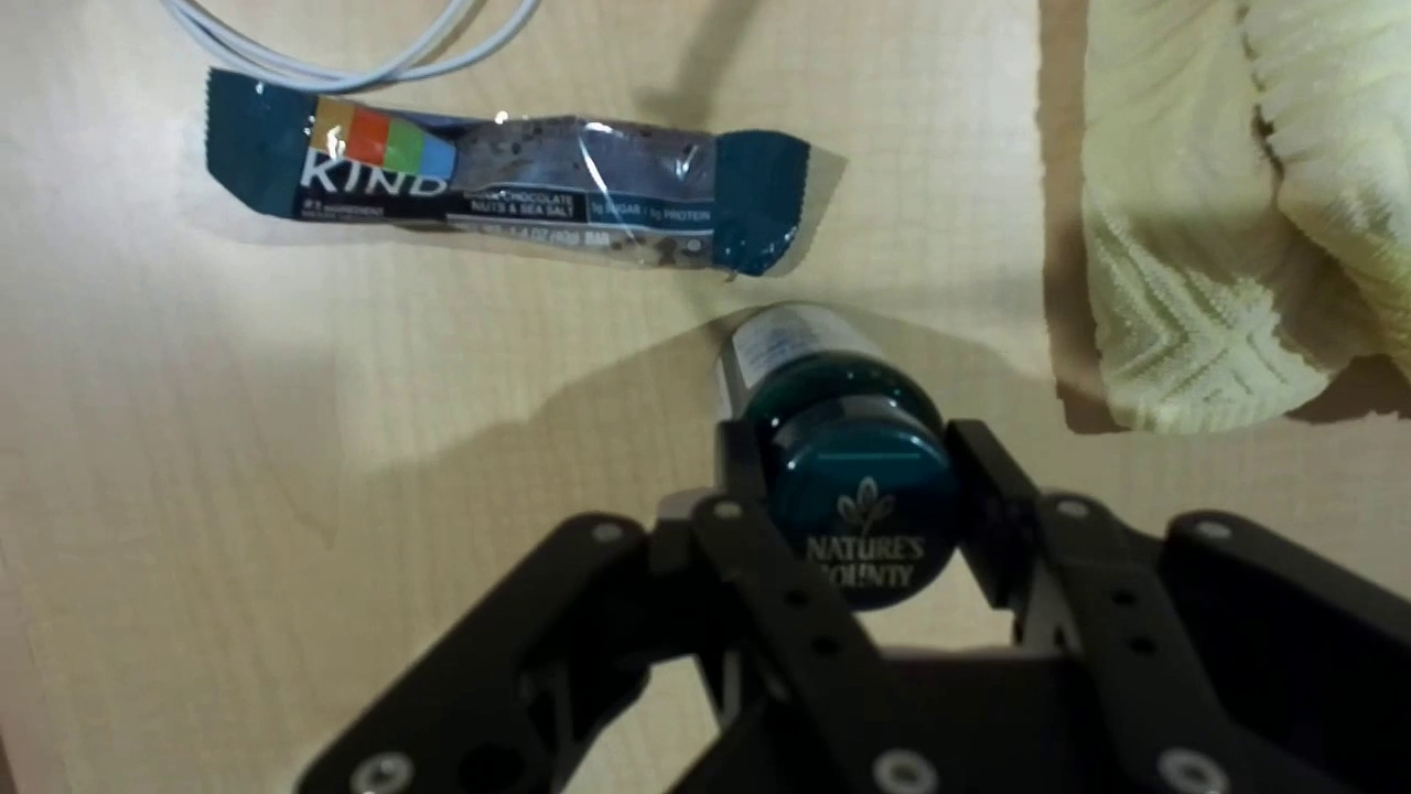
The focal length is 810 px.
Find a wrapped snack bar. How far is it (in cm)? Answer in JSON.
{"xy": [508, 183], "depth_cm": 22.2}
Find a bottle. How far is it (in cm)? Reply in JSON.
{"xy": [843, 382], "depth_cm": 17.3}
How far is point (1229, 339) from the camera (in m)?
0.236
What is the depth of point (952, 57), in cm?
24.7
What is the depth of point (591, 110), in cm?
24.3
